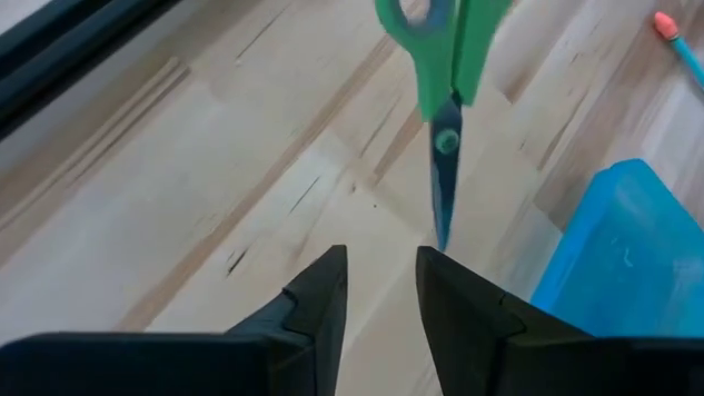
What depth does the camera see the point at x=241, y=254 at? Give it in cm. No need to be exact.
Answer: The depth is 18 cm.
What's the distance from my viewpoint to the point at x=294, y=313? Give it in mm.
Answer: 65 mm.
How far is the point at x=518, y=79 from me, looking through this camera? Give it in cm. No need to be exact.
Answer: Its depth is about 26 cm.
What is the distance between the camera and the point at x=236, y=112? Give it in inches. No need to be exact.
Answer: Looks like 7 in.
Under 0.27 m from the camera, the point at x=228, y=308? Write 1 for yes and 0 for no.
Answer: 1
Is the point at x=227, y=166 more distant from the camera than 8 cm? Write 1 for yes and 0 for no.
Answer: 1
